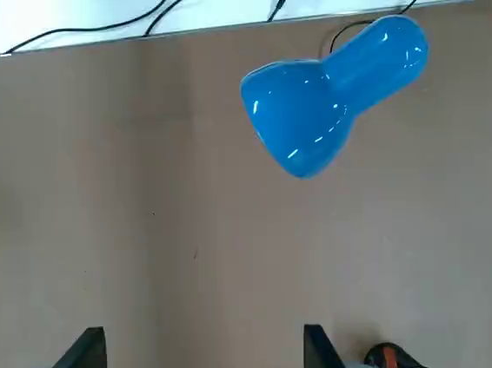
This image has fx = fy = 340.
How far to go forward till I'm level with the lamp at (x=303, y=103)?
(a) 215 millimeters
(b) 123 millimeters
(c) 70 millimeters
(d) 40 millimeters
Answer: (b)
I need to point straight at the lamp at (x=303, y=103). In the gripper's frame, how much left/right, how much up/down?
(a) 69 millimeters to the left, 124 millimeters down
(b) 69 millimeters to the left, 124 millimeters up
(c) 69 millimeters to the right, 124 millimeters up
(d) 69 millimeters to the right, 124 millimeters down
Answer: (c)
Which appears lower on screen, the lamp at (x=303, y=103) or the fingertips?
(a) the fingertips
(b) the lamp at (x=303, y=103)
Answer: (a)
